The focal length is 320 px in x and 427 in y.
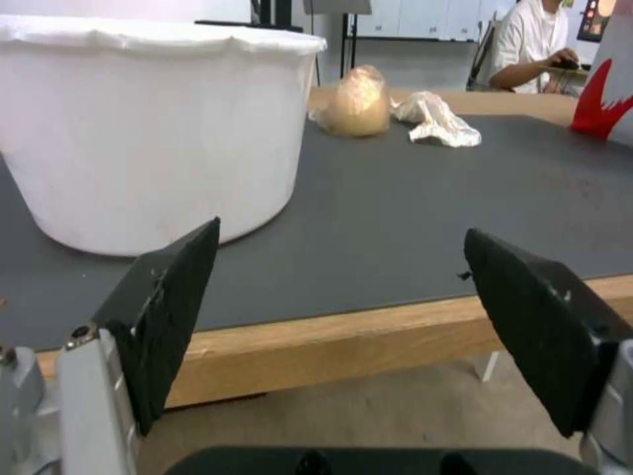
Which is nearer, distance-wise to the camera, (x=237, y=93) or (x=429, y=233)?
(x=237, y=93)

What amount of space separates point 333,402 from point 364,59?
2553 mm

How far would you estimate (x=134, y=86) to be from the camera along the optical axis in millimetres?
147

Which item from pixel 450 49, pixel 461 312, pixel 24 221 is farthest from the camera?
pixel 450 49

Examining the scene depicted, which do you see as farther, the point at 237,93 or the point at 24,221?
the point at 24,221

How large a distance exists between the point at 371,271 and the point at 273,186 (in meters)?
0.079

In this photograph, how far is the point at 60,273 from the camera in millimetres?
182

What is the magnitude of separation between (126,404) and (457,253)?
0.204 metres

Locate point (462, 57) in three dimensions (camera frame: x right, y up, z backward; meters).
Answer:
(1.482, 1.368, -3.199)

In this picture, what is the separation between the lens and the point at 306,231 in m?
0.232

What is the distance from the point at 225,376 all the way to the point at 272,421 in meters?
0.952

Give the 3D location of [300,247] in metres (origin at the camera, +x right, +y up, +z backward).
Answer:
(-0.011, -0.004, -0.217)

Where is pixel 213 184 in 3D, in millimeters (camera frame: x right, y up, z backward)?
(-60, 23, -185)

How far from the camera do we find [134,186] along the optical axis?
17.1 cm

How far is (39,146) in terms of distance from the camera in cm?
16.3

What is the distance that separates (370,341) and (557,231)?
186 mm

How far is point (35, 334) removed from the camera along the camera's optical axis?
5.81 inches

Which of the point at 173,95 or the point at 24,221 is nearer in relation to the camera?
the point at 173,95

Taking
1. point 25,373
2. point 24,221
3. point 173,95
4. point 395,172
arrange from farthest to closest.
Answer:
1. point 395,172
2. point 24,221
3. point 173,95
4. point 25,373

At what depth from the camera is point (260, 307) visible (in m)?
0.173

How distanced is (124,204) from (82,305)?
45mm

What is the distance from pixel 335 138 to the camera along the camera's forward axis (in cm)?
40.6

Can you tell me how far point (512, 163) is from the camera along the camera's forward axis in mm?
373
